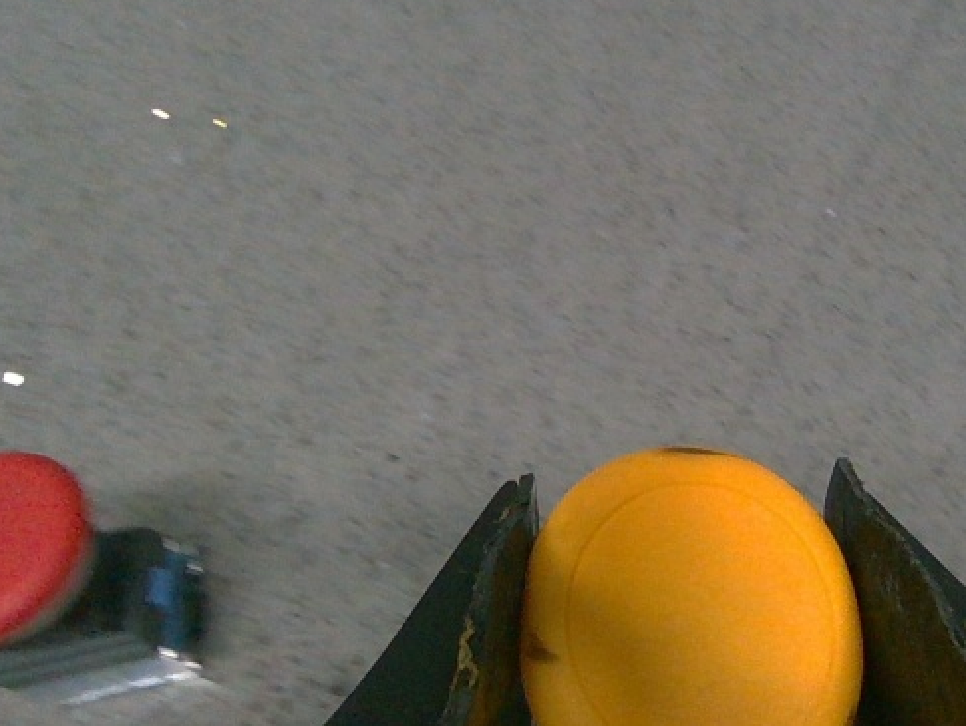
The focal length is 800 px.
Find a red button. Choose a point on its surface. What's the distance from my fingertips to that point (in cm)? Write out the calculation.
Where the fingertips would meet: pixel (663, 499), depth ≈ 10.2 cm
Red button: pixel (22, 504), depth ≈ 14.4 cm
Ahead = object depth − fingertip depth = 14.4 − 10.2 = 4.2 cm
Right of the fingertips ≈ -11.4 cm
Down from the fingertips ≈ 1.0 cm
Distance = √(ahead² + right² + down²) = √(4.2² + (-11.4)² + 1.0²) = 12.2 cm
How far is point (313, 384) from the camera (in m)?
0.25
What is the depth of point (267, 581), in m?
0.21
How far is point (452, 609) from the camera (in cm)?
7.4
